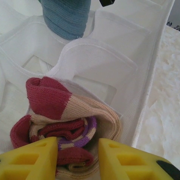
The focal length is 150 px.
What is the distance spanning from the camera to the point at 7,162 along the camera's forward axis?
5.9 cm

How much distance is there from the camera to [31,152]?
0.069m

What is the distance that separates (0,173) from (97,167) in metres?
0.058

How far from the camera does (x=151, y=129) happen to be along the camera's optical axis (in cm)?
23.6

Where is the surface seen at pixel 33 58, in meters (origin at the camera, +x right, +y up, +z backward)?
(-0.093, 0.052, -0.238)

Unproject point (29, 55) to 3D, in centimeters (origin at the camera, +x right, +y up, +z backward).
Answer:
(-9.6, 5.5, -22.7)

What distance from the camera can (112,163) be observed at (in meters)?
0.063

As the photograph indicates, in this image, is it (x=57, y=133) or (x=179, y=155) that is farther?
(x=179, y=155)

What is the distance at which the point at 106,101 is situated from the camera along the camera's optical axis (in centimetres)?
23.8

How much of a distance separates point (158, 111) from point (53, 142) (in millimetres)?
217

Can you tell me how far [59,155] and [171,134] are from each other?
211 mm

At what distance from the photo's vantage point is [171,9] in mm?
407

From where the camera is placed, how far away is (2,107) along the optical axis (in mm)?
196

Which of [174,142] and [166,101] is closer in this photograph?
[174,142]

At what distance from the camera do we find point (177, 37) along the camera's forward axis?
35.8 centimetres

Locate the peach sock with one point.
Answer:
(68, 112)

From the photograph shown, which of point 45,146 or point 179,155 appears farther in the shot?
point 179,155

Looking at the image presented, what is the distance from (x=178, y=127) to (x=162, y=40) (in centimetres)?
19.5
